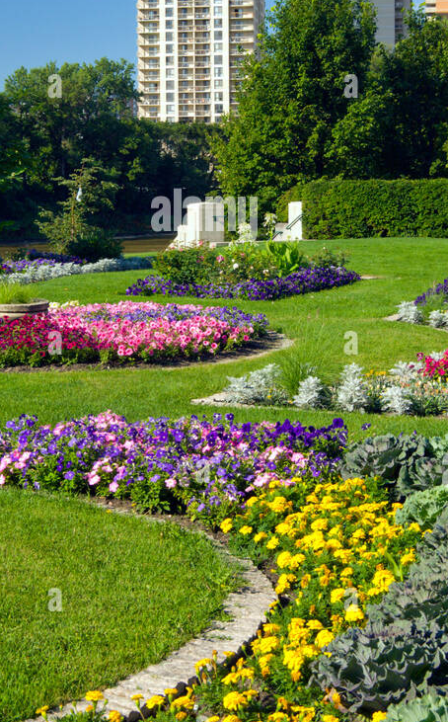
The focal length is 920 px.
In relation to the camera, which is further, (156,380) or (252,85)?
(252,85)

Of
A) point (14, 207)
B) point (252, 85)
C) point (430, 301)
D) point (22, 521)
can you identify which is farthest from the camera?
point (14, 207)

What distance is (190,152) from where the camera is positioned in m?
69.0

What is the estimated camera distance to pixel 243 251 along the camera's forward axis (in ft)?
52.1

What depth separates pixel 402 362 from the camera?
9.10 m

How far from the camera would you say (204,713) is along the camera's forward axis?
11.4 feet

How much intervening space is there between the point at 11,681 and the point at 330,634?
1.24 metres

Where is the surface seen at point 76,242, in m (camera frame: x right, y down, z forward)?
(-3.57, -2.87, 22.01)

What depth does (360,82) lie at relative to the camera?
3183 cm

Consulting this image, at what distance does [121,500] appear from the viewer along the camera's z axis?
5.98 metres

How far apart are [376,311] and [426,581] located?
9459 mm

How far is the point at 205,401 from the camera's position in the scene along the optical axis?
830 centimetres

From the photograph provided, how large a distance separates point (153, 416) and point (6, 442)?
139 centimetres

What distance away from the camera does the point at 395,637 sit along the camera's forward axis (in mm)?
3368

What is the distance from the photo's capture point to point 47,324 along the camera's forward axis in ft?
35.5

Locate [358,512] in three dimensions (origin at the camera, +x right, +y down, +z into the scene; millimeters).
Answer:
(715, 793, 5023)

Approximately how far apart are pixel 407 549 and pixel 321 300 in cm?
975

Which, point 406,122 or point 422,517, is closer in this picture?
point 422,517

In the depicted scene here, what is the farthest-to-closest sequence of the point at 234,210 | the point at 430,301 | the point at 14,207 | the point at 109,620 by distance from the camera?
the point at 14,207
the point at 234,210
the point at 430,301
the point at 109,620

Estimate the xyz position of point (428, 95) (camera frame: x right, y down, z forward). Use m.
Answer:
(7.69, -9.95, 33.80)

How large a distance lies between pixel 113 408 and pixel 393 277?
973 centimetres

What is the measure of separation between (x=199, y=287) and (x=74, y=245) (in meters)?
8.22

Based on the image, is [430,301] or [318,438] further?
[430,301]
